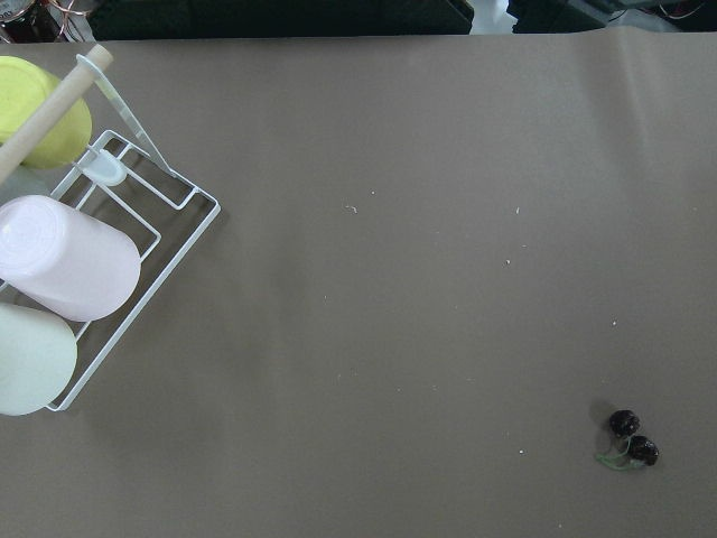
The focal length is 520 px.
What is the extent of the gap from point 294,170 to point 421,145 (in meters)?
0.132

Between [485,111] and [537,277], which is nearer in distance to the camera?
[537,277]

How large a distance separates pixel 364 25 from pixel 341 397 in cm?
37.9

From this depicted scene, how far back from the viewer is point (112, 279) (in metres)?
0.369

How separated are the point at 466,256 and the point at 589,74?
25.4 centimetres

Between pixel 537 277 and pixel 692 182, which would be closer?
pixel 537 277

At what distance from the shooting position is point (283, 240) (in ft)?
1.629

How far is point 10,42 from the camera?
54.3 cm

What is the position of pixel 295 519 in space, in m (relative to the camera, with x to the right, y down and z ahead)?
(-0.054, 0.210, 0.441)

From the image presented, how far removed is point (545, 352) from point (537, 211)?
0.463 feet

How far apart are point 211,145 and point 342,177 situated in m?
0.132

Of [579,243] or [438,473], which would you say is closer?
[438,473]

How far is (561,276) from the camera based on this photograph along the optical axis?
0.511 metres

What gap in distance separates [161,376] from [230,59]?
0.321 metres

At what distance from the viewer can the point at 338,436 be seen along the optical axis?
0.460 m

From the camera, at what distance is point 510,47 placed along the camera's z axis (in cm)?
56.6

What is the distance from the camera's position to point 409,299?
1.618 ft

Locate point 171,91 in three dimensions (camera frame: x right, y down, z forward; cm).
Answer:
(-18.7, -18.1, 52.2)

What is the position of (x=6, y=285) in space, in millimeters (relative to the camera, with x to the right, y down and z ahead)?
(-314, 12, 462)

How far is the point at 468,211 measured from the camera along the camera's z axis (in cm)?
51.9

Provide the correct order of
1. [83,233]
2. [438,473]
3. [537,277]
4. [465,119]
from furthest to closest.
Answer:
[465,119] → [537,277] → [438,473] → [83,233]

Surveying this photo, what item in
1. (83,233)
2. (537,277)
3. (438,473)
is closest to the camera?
(83,233)

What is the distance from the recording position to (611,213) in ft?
1.741
